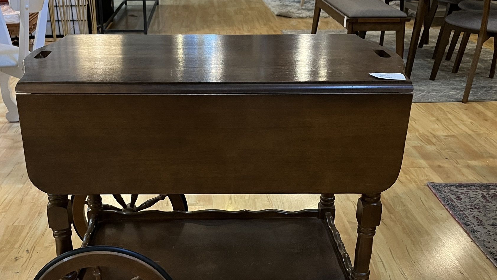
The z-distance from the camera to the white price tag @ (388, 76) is 2.00 m.
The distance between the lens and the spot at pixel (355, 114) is 2.00 m.
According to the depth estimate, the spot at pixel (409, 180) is 3.14 m from the camera.
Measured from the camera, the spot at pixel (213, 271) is 2.27 m away.
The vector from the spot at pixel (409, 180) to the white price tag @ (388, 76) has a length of 1.20 m.
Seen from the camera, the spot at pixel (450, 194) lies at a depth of 3.00 m.
